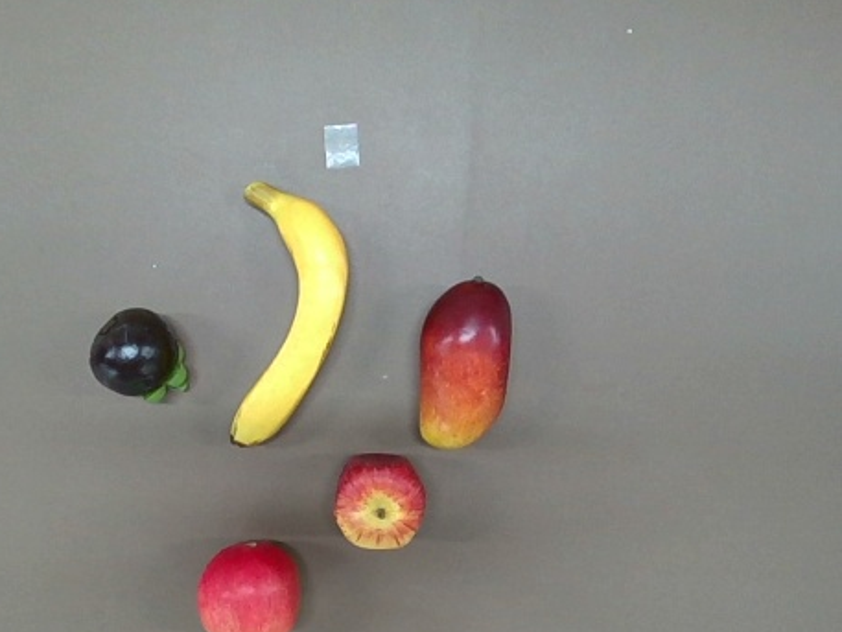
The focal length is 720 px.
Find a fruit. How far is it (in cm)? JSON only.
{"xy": [465, 349], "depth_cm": 47.7}
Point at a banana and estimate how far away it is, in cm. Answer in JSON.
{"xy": [314, 240], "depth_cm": 49.0}
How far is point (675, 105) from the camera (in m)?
0.498
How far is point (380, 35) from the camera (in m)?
0.495
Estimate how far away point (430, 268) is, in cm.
52.4
